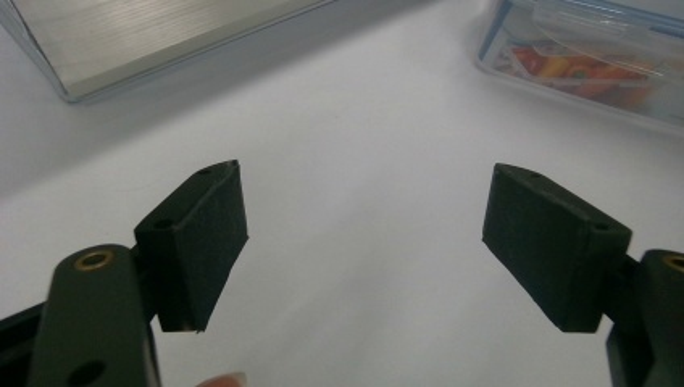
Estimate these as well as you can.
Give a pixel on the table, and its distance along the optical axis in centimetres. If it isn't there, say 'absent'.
347,162, 21 centimetres
